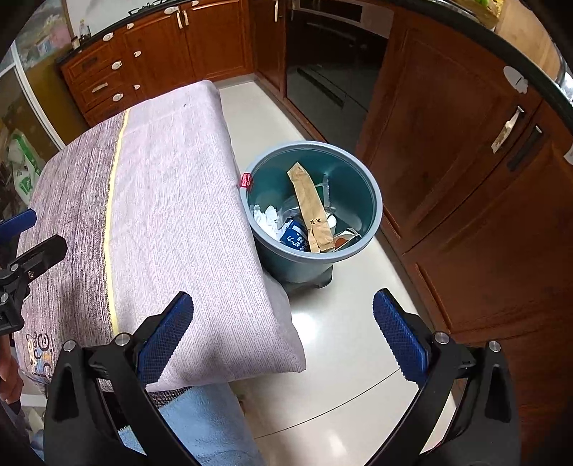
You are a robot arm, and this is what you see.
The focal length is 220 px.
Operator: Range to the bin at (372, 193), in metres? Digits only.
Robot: 0.356
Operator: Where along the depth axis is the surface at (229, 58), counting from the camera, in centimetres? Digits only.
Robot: 108.4
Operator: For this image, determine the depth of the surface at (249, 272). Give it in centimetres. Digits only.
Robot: 22.5
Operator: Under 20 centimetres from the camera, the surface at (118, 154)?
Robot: No
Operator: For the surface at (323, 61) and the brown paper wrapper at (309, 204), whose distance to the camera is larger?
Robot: surface at (323, 61)
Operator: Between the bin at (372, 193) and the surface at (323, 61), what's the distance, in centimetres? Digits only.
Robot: 57.9
